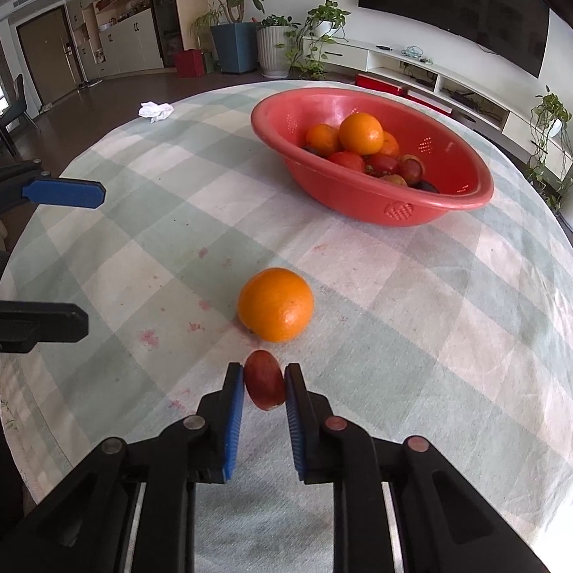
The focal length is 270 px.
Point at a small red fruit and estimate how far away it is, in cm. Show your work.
Location: (265, 385)
Edge pixels: (254, 351), (273, 408)
Apparent size = √((273 − 254)² + (408 − 351)²) = 60 px
Physical size ≈ 2.7 cm
Distance = focal length × physical size ÷ apparent size = 270 × 2.7 ÷ 60 = 12.2 cm
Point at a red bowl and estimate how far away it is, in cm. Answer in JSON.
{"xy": [373, 202], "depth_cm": 14.6}
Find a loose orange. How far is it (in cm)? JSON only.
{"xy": [276, 304], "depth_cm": 12.4}
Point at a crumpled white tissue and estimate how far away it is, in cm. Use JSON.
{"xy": [155, 111], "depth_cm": 28.7}
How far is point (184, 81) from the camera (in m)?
1.891
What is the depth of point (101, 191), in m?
0.147
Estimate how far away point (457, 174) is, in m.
0.172
